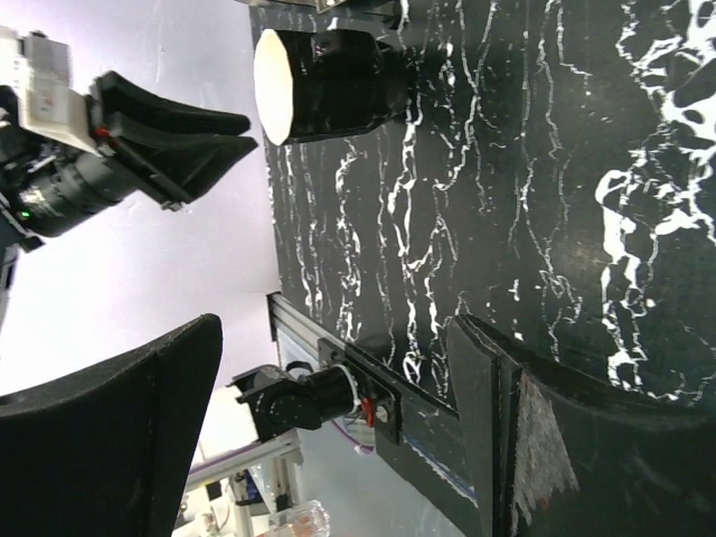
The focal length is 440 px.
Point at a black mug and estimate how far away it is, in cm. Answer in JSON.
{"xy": [337, 83], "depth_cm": 32.1}
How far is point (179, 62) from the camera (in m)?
0.66
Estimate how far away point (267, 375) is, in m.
0.51
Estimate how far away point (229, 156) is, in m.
0.40
